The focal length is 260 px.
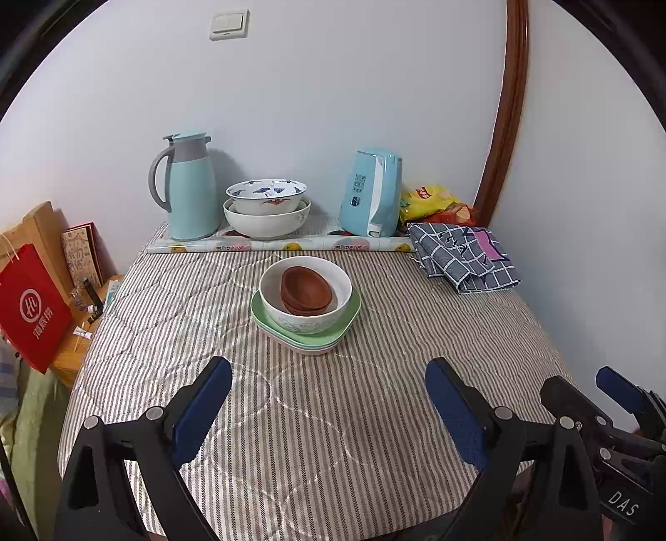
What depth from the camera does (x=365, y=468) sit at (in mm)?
226

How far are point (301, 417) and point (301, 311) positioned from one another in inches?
5.19

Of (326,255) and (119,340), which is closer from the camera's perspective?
(119,340)

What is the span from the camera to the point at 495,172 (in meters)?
0.626

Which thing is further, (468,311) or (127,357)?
(468,311)

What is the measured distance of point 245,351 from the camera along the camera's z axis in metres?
0.328

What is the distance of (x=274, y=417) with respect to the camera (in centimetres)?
26.3

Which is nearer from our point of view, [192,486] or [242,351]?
[192,486]

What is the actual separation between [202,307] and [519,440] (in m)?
0.418

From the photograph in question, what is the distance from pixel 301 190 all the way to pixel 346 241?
159mm

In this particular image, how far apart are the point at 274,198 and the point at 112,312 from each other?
0.376 metres

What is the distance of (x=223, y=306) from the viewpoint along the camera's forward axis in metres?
0.385

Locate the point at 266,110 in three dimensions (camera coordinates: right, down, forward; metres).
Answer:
(-0.147, -0.424, 0.483)

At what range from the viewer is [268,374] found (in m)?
0.307

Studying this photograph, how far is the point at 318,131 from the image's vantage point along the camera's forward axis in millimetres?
541

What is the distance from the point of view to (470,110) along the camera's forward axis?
526 millimetres

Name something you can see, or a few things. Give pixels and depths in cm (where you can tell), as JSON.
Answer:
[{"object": "folded checked cloth", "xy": [466, 254], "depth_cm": 52.4}, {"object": "teal thermos jug", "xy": [190, 187], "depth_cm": 44.3}, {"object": "white bowl", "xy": [308, 321], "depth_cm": 29.3}, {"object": "red bag", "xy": [33, 308]}]

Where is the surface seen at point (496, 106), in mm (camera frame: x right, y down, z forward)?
(520, -568, 511)
